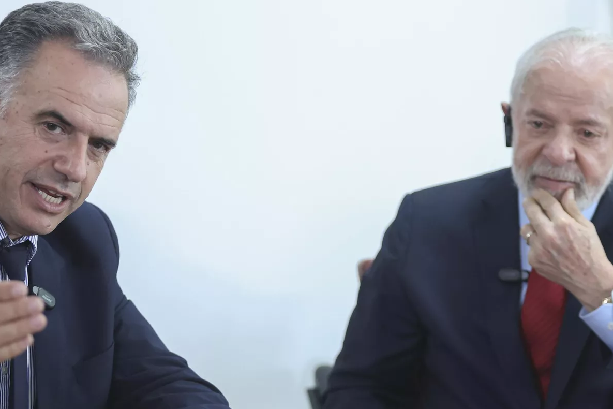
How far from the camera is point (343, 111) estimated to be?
340 centimetres

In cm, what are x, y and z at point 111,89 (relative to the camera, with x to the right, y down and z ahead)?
(-33, -19, 167)

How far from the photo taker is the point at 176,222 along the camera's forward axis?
3.24 metres

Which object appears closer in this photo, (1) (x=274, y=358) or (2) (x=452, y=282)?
(2) (x=452, y=282)

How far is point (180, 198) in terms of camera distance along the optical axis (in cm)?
323

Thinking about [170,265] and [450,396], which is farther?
[170,265]

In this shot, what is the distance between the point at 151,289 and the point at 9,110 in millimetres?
1663

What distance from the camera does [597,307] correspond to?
209cm

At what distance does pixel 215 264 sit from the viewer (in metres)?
3.30

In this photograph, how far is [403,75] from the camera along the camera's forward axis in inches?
136

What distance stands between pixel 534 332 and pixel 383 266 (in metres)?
0.39

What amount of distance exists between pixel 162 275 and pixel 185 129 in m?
0.49

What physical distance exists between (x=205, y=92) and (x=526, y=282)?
1.36 m

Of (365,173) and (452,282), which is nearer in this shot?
(452,282)

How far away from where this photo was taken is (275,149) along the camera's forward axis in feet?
10.9

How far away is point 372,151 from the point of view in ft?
11.3

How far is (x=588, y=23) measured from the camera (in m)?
3.61

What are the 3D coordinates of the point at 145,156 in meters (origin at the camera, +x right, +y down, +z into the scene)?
(-0.52, -0.15, 3.18)

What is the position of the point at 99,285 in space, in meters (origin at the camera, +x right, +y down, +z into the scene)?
(-0.38, 0.15, 1.80)

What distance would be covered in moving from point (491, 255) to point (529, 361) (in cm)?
27

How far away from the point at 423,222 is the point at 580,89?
476 millimetres
